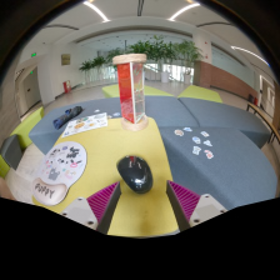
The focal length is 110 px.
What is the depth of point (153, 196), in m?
0.196
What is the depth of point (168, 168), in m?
0.251
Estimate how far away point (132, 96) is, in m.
0.300
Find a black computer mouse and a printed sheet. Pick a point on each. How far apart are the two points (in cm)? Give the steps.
Black computer mouse: pixel (135, 173), depth ≈ 19.6 cm
Printed sheet: pixel (60, 165), depth ≈ 24.9 cm
Difference in the image plane ≈ 22.4 cm
Depth difference = 24.9 − 19.6 = 5.3 cm
Distance = √(difference in the image plane² + depth difference²) = √(22.4² + 5.3²) = 23.0 cm
